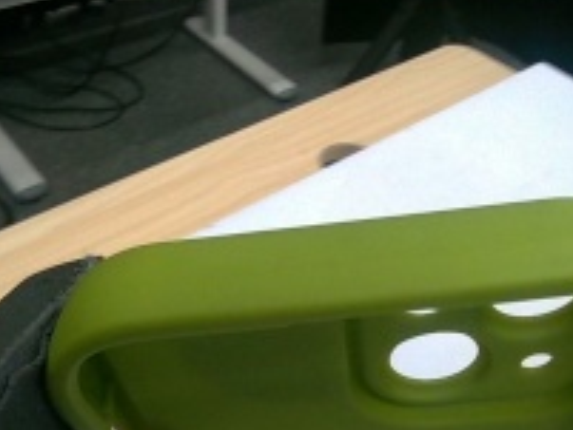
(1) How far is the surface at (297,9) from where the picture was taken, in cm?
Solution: 220.0 centimetres.
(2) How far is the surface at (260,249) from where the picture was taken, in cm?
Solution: 7.2 centimetres.
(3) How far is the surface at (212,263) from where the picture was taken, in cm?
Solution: 7.2 centimetres.
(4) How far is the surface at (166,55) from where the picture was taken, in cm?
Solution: 192.8 centimetres.
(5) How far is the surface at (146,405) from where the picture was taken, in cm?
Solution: 8.5 centimetres.
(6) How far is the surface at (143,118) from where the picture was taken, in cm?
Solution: 169.9 centimetres.
